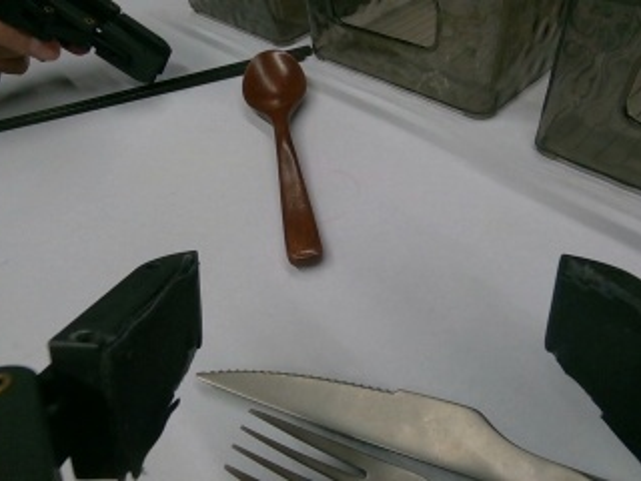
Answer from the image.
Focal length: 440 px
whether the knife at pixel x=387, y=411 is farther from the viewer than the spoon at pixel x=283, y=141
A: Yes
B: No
B
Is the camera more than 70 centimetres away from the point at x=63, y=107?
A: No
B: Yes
A
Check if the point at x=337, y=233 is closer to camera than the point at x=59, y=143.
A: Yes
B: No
A
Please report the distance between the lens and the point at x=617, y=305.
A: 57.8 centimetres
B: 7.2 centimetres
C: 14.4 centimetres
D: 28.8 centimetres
B
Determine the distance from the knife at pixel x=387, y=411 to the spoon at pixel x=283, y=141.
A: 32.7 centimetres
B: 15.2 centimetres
B
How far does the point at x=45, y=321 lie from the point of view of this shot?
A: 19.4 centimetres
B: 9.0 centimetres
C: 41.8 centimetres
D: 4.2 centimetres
A
